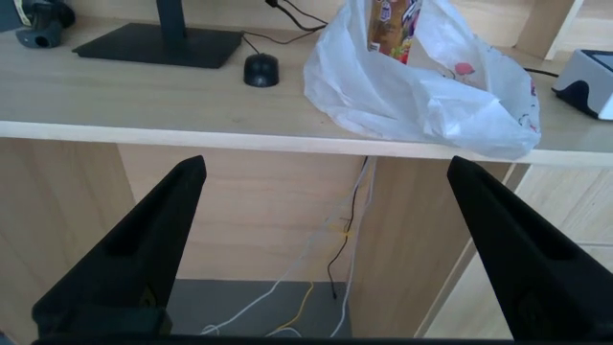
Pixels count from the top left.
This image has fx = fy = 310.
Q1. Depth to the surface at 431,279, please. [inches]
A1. Depth: 23 in.

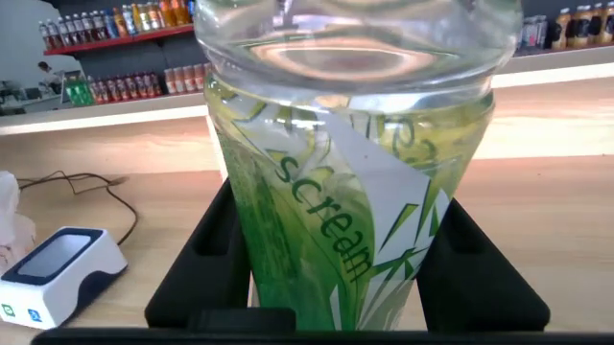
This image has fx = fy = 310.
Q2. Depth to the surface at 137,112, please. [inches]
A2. Depth: 24 in.

